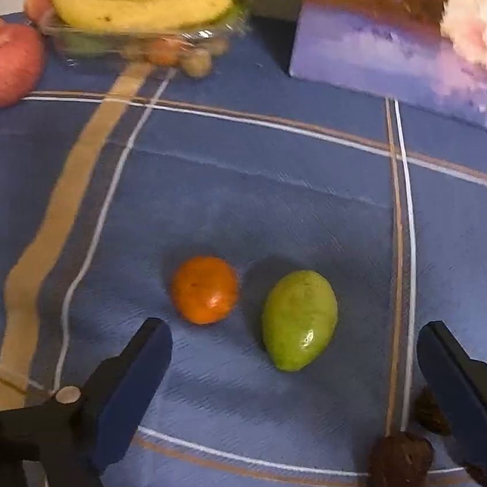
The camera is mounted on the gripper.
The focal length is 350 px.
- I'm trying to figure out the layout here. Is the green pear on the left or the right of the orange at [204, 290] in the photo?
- right
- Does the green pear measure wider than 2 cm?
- yes
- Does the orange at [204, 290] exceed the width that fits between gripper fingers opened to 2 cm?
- yes
